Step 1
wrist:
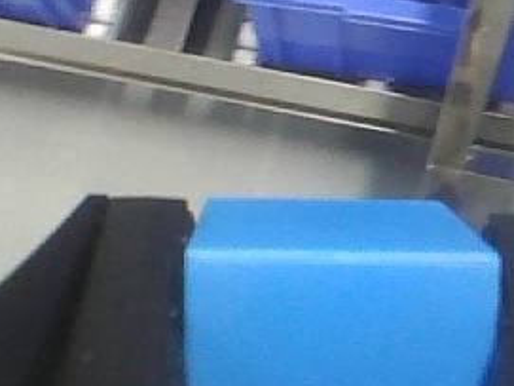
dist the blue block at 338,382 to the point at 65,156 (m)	1.007
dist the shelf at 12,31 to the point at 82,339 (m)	0.899
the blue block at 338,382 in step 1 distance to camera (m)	0.108
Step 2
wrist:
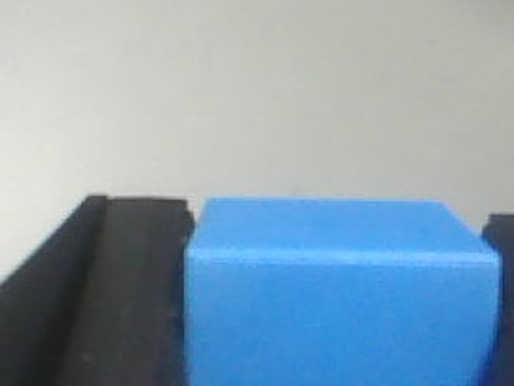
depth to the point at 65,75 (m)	1.309
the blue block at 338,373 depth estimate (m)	0.125
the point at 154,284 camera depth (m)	0.116
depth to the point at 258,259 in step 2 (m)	0.118
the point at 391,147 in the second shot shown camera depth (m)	1.261
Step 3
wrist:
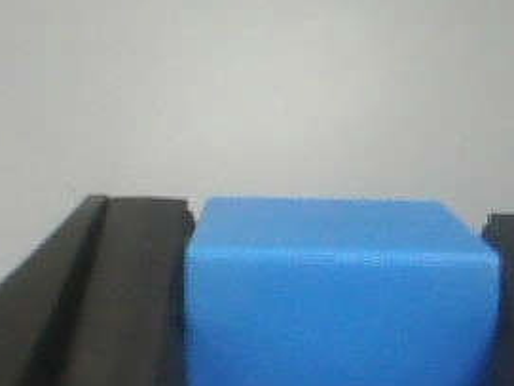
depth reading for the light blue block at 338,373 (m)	0.133
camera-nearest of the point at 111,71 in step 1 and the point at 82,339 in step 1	point at 82,339 in step 1
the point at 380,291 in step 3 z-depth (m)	0.130
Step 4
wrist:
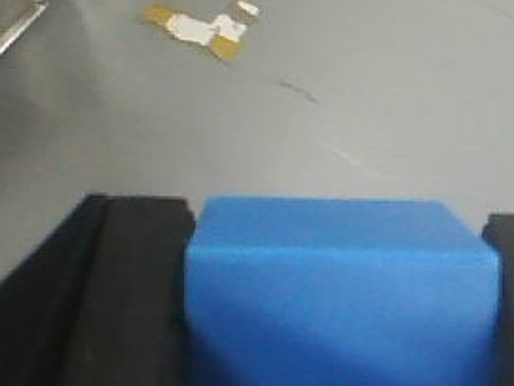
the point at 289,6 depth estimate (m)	1.309
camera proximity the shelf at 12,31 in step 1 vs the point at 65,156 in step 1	shelf at 12,31 in step 1
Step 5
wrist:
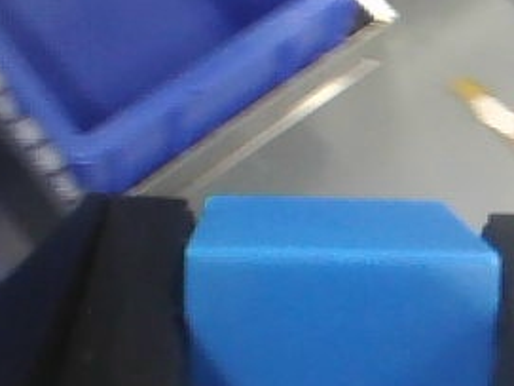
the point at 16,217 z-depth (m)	1.114
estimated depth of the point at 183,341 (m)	0.106
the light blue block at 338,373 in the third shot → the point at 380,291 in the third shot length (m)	0.013
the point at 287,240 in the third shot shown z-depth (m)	0.144
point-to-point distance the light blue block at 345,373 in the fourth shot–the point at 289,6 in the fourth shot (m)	1.209
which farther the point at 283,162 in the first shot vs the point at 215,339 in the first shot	point at 283,162 in the first shot
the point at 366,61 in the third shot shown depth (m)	1.323
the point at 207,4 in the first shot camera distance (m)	0.999
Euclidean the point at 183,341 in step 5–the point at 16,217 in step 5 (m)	1.044
